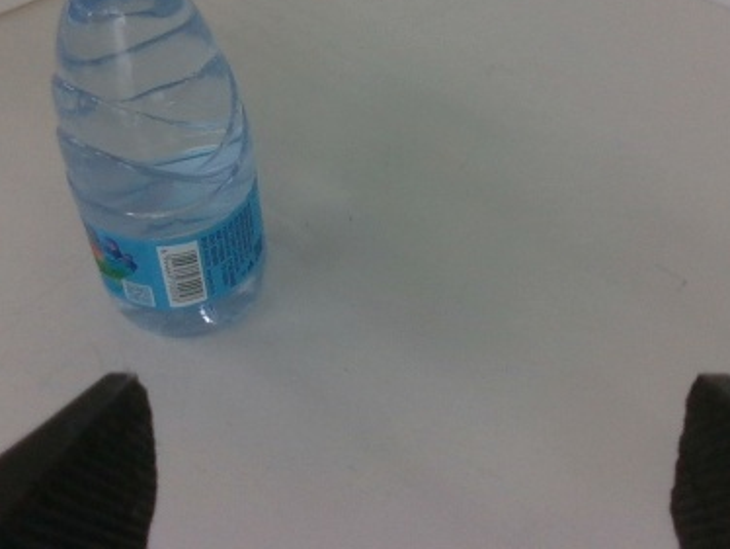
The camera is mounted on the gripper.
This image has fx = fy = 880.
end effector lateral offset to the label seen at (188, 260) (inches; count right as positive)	-2.8
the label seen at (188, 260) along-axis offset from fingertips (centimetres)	18.8
